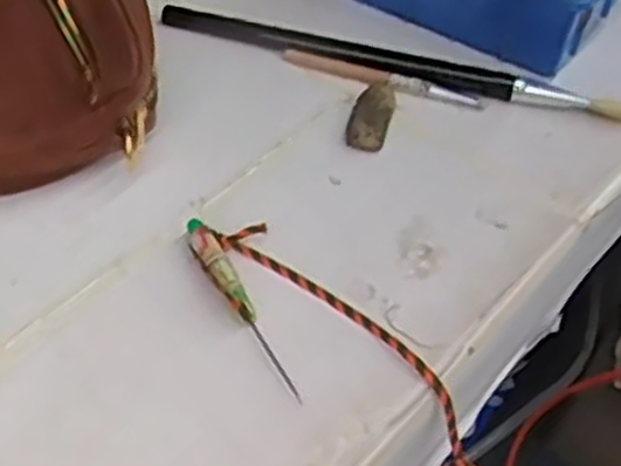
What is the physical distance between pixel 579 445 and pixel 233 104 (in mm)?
871

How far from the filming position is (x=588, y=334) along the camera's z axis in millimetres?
872

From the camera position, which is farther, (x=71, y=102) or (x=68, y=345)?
(x=71, y=102)

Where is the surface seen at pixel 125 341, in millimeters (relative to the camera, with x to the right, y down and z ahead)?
(-86, 50, 431)

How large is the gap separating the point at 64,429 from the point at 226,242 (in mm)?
123

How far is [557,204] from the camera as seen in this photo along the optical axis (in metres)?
0.512

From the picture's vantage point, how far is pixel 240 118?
1.797 ft

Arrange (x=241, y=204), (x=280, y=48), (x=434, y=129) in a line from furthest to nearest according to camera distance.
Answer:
(x=280, y=48) → (x=434, y=129) → (x=241, y=204)

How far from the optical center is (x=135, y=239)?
1.552 feet

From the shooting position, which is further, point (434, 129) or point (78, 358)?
point (434, 129)

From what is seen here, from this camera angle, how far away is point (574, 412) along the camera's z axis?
122.1 centimetres

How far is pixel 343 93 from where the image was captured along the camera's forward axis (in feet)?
1.883

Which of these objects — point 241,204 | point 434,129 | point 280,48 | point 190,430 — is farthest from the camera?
point 280,48

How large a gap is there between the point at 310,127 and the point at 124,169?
0.384 feet

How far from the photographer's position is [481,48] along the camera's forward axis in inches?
24.22

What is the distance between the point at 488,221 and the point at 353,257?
0.079 m

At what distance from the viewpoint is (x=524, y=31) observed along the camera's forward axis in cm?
58.8

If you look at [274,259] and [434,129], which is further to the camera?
[434,129]

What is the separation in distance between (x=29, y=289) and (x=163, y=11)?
0.237 meters

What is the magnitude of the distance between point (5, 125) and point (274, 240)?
0.149 meters

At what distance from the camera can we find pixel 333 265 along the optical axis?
18.57 inches

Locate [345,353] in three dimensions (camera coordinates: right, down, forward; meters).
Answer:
(0.016, 0.055, 0.432)

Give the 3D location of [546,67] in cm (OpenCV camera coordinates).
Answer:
(15.3, -10.7, 60.5)
